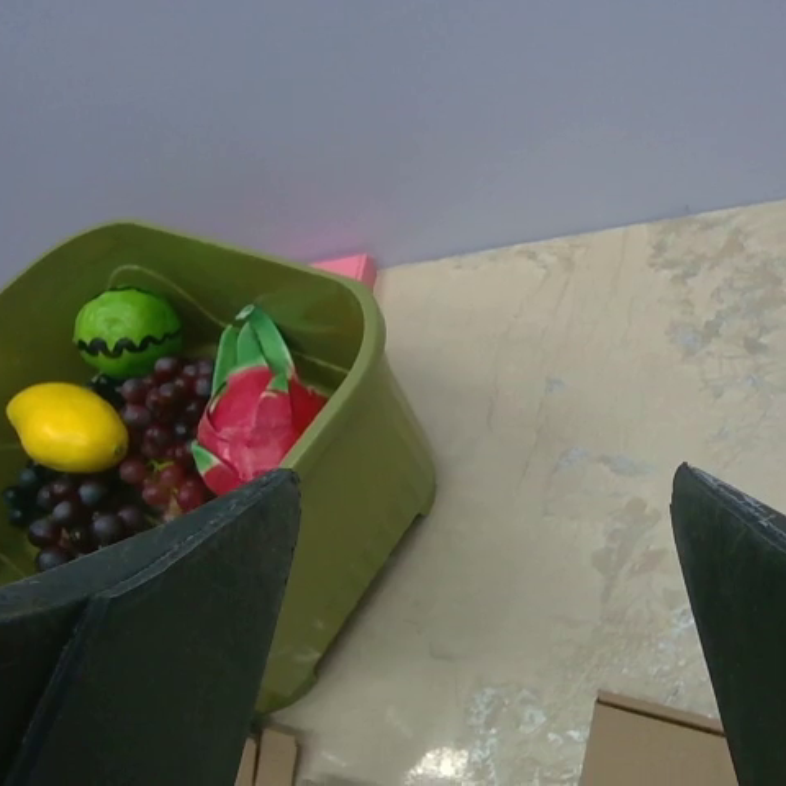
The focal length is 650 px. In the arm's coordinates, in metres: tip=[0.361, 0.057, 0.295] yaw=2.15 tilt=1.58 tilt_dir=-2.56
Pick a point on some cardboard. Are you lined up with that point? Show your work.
Cardboard: at (644, 744)
Spot straight below the gripper: (617, 721)
Offset right in the picture: about 0.011 m
Offset up in the picture: about -0.011 m
Picture right, in the arm's axes = (cos(yaw), sin(yaw)) = (cos(2.15), sin(2.15)) = (-0.547, 0.837)
Picture up, in the arm's axes = (-sin(yaw), cos(yaw)) = (-0.837, -0.547)
Move = offset right * picture right + offset up * picture up = 0.011 * (-0.547, 0.837) + (-0.011) * (-0.837, -0.547) = (0.003, 0.015) m
New position = tip + move = (0.361, 0.057) + (0.003, 0.015) = (0.364, 0.072) m
Length of the move = sqrt(0.003^2 + 0.015^2) = 0.015 m
Lined up (within 0.02 m)? 0.015 < 0.02, so yes
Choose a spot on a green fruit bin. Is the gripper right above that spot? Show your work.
Green fruit bin: at (361, 459)
Spot straight below the gripper: (617, 721)
Offset right in the picture: about -0.120 m
Offset up in the picture: about 0.131 m
Picture right, in the arm's axes = (cos(yaw), sin(yaw)) = (cos(2.15), sin(2.15)) = (-0.547, 0.837)
Picture up, in the arm's axes = (-sin(yaw), cos(yaw)) = (-0.837, -0.547)
Move = offset right * picture right + offset up * picture up = -0.120 * (-0.547, 0.837) + 0.131 * (-0.837, -0.547) = (-0.044, -0.172) m
New position = tip + move = (0.361, 0.057) + (-0.044, -0.172) = (0.317, -0.115) m
Length of the move = sqrt((-0.044)^2 + (-0.172)^2) = 0.178 m
Lined up (within 0.02 m)? 0.178 >= 0.02, so no
